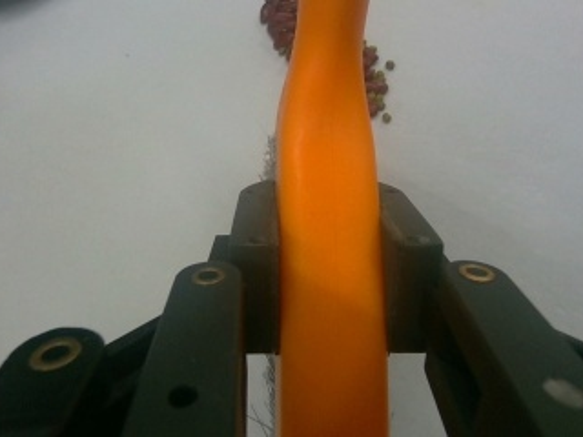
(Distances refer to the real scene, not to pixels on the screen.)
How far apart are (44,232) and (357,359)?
0.692 feet

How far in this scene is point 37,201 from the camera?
0.766 feet

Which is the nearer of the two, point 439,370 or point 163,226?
point 439,370

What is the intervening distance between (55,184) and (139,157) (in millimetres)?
55

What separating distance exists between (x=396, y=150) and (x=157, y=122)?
0.477 ft

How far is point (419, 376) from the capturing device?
0.505 ft

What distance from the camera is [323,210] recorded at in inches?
2.86

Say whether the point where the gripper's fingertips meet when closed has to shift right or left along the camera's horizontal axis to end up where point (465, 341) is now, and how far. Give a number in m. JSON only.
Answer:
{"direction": "right", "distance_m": 0.019}

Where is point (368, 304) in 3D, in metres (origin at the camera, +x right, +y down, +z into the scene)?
(0.015, 0.017, 0.078)

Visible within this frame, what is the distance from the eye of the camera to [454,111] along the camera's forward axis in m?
0.209

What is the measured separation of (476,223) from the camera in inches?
7.04

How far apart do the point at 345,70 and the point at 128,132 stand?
0.209m

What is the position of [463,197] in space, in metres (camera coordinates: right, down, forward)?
(0.081, -0.010, 0.186)

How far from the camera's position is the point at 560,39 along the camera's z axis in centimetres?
21.9

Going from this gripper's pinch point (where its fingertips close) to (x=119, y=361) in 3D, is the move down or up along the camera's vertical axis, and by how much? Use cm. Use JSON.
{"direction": "down", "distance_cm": 1.7}

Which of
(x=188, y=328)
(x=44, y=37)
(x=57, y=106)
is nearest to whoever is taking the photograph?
(x=188, y=328)

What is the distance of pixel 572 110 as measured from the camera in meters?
0.197

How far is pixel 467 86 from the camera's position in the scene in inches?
8.47

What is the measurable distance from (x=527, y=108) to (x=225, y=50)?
18.7 centimetres

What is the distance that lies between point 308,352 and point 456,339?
0.027 m

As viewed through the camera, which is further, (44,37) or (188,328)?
(44,37)

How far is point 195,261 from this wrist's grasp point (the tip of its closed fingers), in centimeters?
10.0

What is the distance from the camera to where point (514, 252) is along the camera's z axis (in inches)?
6.69

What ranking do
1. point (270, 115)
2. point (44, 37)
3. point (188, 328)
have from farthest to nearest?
point (44, 37), point (270, 115), point (188, 328)

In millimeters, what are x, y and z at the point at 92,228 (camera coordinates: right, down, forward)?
(-110, 6, 217)

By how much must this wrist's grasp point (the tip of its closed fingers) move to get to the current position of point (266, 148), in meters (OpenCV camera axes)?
(-0.022, -0.045, 0.107)
